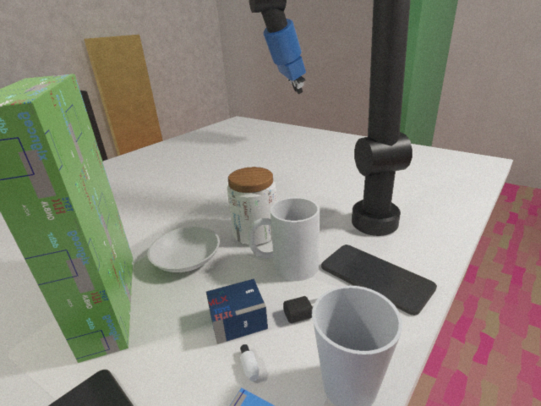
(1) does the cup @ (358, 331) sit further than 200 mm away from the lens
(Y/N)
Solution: Y
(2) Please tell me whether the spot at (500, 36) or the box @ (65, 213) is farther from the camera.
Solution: spot at (500, 36)
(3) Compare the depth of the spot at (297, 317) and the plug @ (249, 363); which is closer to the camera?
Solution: plug @ (249, 363)
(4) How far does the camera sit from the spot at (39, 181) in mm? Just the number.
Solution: 298
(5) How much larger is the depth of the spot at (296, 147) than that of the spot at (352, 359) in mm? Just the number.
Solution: 740
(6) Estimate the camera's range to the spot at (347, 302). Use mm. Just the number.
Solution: 346
